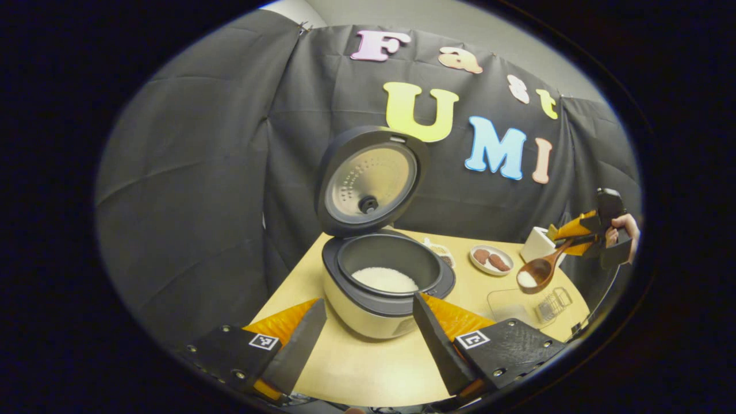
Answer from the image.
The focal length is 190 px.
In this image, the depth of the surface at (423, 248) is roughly 0.418 meters.
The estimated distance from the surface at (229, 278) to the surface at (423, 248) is 0.804 meters.
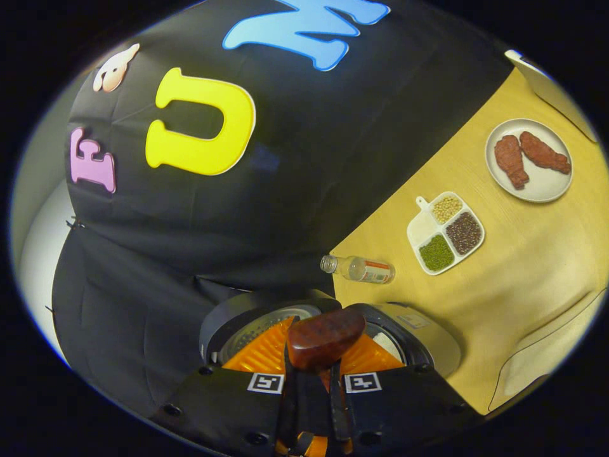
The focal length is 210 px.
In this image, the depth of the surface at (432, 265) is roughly 0.359 meters.
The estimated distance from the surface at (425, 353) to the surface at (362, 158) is 0.509 meters.
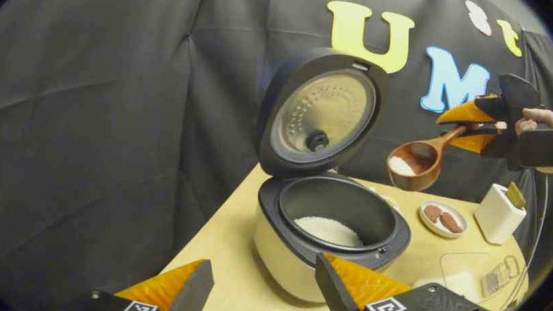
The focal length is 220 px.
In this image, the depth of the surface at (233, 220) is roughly 0.514 meters.
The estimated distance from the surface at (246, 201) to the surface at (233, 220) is 0.098 meters.
